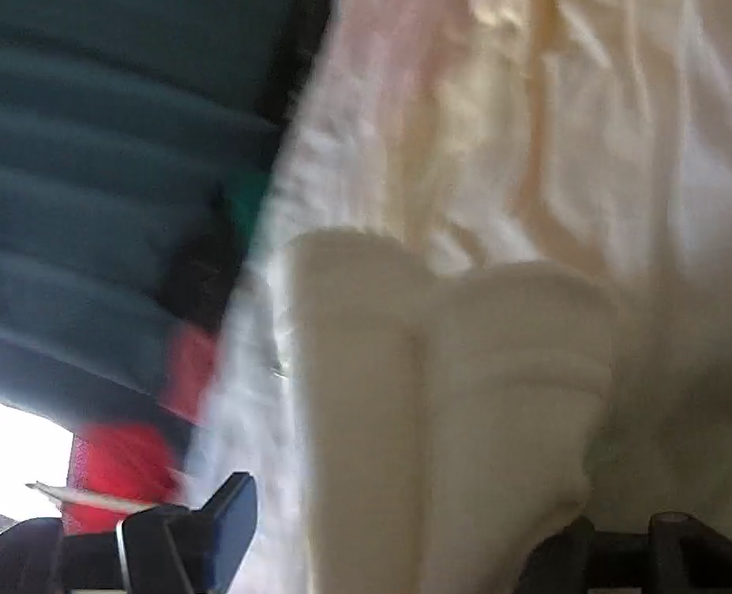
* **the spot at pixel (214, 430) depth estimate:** 0.567 m
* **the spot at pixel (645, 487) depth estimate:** 0.121 m
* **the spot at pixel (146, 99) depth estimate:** 1.360 m
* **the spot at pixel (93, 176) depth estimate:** 1.362 m
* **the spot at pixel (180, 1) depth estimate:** 1.336 m
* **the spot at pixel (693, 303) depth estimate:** 0.122 m
